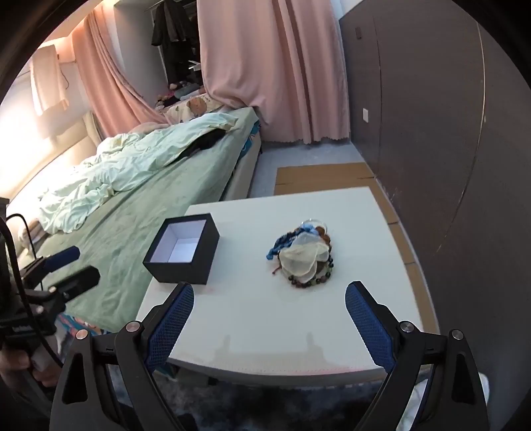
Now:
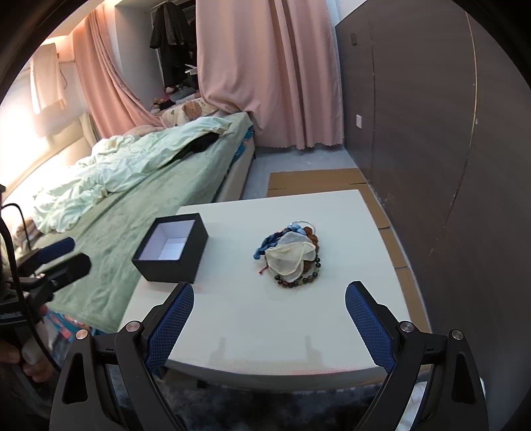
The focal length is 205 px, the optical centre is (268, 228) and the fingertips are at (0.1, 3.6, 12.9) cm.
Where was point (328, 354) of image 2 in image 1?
[332, 353]
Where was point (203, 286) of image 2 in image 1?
[214, 287]
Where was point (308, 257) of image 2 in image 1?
[322, 257]
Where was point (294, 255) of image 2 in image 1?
[308, 256]
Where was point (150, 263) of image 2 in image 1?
[162, 265]
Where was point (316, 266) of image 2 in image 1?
[329, 266]
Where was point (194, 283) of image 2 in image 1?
[206, 285]
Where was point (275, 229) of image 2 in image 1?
[287, 229]
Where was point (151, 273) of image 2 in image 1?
[162, 275]
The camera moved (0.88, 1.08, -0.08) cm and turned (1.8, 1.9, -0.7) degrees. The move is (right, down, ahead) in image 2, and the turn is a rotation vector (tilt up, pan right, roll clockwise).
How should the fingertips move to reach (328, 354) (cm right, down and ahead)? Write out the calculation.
Match in image 1: (332, 353)
Lens distortion: too large to triangulate
Estimated depth ≈ 19.9 cm
Right of the camera ≈ 7.0 cm
Down from the camera ≈ 14.8 cm
Offset = (right, down, depth) − fingertips = (7.0, 14.8, 19.9) − (0.1, 3.6, 12.9) = (6.9, 11.2, 7.0) cm
If I closed now, would that point be between the fingertips? no
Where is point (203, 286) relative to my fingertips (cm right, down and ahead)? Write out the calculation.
Match in image 1: (214, 287)
Lens distortion: small
Without the rotation = (214, 287) rotated by (-1.8, -1.9, 0.7) degrees = (205, 294)
Parallax in y = 294 − 286 = 8 px, too small to triangulate
Estimated depth ≈ 30.6 cm
Right of the camera ≈ -10.4 cm
Down from the camera ≈ 9.3 cm
Offset = (right, down, depth) − fingertips = (-10.4, 9.3, 30.6) − (0.1, 3.6, 12.9) = (-10.5, 5.7, 17.7) cm
If I closed now, would that point be between the fingertips? no
